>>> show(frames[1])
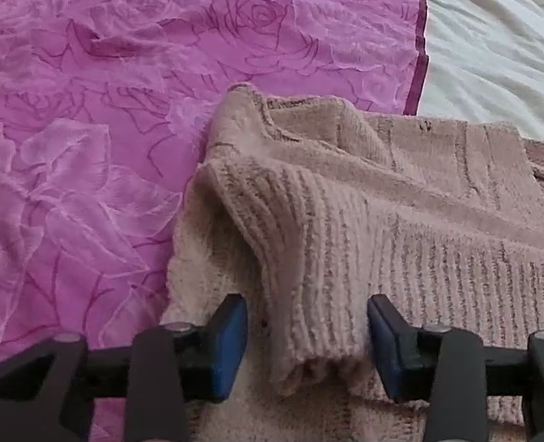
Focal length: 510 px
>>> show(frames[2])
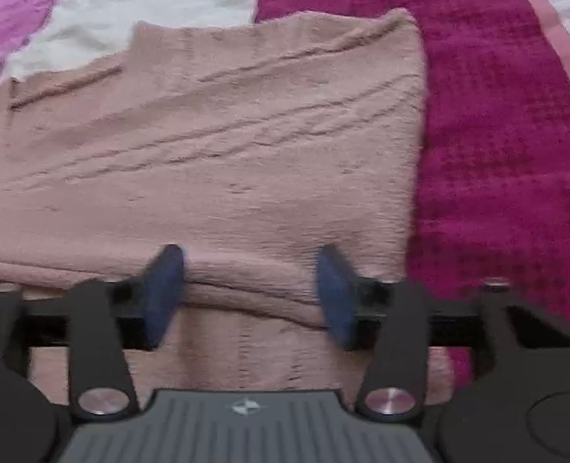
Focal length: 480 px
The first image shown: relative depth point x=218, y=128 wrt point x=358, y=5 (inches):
-7.8
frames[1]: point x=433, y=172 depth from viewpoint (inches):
10.9
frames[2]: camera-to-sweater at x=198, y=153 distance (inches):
9.1
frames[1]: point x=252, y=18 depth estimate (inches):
14.0
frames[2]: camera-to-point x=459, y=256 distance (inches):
6.5
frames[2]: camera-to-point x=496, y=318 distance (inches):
3.2
